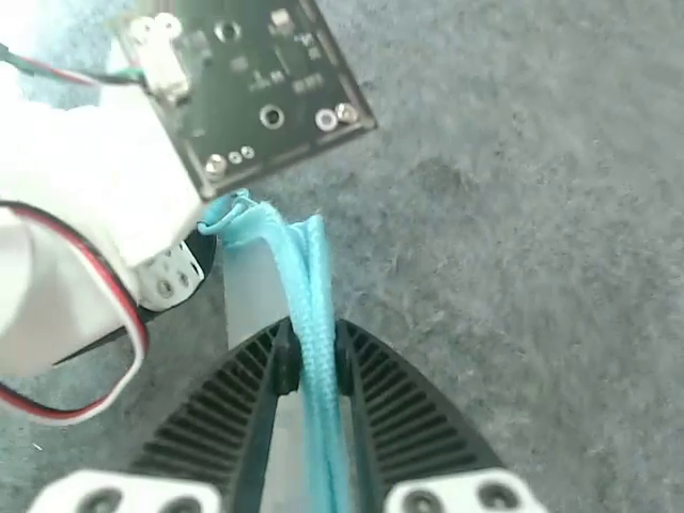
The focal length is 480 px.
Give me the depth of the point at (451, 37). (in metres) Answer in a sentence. The point at (451, 37) is at a depth of 0.262 metres.
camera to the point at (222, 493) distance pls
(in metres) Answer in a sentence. Along the camera's viewing axis, the point at (222, 493) is 0.078 metres out.
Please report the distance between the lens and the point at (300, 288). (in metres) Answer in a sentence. The distance from the camera to the point at (300, 288) is 0.137 metres.
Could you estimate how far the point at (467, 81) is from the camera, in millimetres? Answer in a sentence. The point at (467, 81) has a depth from the camera of 261 millimetres.
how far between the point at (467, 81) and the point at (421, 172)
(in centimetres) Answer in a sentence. The actual distance between the point at (467, 81) and the point at (421, 172) is close to 5.7 centimetres.
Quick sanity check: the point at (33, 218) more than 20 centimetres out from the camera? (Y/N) N
